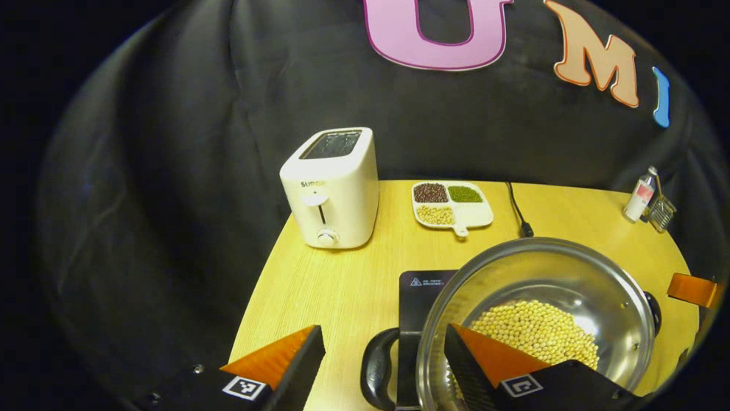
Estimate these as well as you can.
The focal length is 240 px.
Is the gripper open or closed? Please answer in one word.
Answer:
Open
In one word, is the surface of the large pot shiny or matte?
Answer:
Shiny
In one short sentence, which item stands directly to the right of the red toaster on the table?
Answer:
The toaster is white rather than red, and a divided dish is to its right.
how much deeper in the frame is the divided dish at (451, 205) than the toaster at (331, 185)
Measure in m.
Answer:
I'd say 0.143 m.
